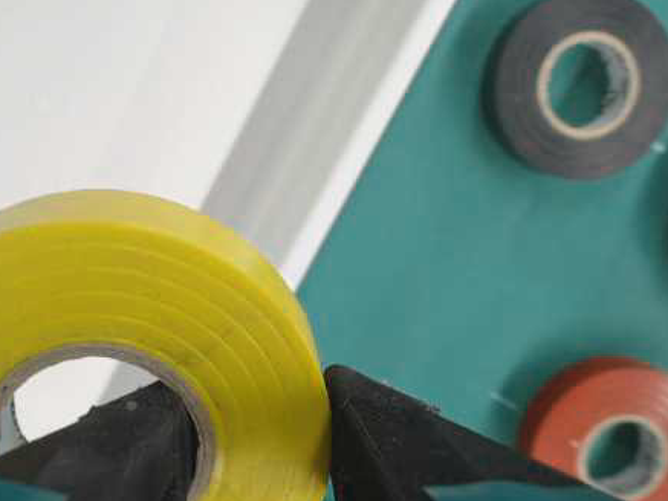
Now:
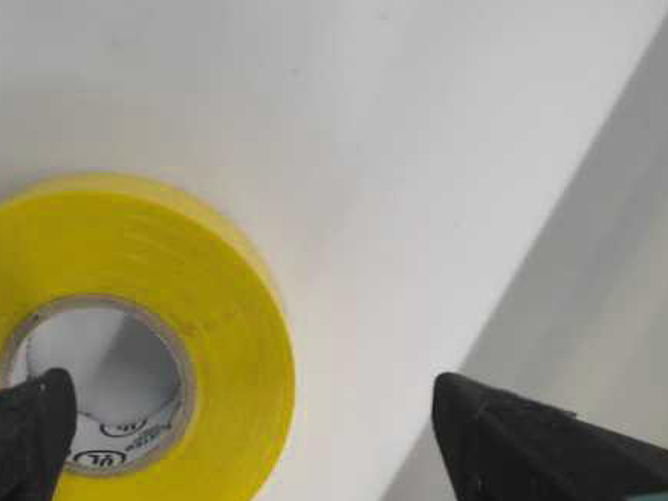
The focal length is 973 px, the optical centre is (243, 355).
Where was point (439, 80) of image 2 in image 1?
[202, 18]
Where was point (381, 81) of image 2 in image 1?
[172, 17]
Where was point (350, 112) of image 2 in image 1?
[157, 32]
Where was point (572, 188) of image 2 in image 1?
[273, 79]
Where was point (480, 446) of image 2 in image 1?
on the gripper
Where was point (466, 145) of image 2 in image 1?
[217, 53]
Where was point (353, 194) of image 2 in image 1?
[159, 76]
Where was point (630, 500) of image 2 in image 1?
on the gripper
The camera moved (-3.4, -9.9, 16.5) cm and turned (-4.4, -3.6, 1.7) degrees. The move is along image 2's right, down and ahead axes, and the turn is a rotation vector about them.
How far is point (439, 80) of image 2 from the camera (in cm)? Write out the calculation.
Match in image 1: (202, 18)
Lens distortion: small
With the camera's turn undone = (202, 18) rotated by (4.4, 3.6, -1.7) degrees = (251, -67)
Shift in x = 251 - 439 = -188 px
Pixels from centre = 251 - 243 = 8 px
Depth = (focal length * move right - pixels from centre * move ahead) / shift = (973 * (-3.4) - 8 * 16.5) / (-188) = (-3308.2 - 132) / (-188) = -3440.2 / (-188) = 18.3 cm
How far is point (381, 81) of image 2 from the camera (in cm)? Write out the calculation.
Match in image 1: (172, 17)
Lens distortion: small
With the camera's turn undone = (172, 17) rotated by (4.4, 3.6, -1.7) degrees = (221, -67)
Shift in x = 221 - 381 = -160 px
Pixels from centre = 221 - 243 = -22 px
Depth = (focal length * move right - pixels from centre * move ahead) / shift = (973 * (-3.4) - (-22) * 16.5) / (-160) = (-3308.2 - (-363)) / (-160) = -2945.2 / (-160) = 18.4 cm
